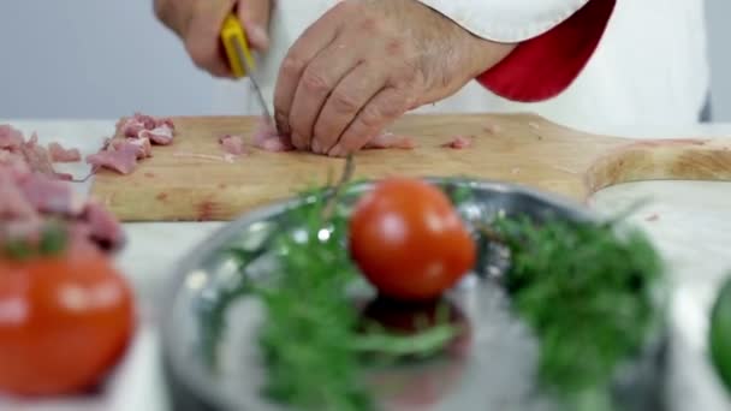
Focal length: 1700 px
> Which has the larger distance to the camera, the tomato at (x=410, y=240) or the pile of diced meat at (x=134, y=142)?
The pile of diced meat.
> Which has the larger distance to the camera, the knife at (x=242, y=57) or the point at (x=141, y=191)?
The knife at (x=242, y=57).
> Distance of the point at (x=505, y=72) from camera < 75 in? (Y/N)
Y.
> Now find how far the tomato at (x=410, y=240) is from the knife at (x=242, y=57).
51.4 cm.
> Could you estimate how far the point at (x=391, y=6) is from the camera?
135.5 cm.
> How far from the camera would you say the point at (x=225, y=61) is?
146.1 cm.
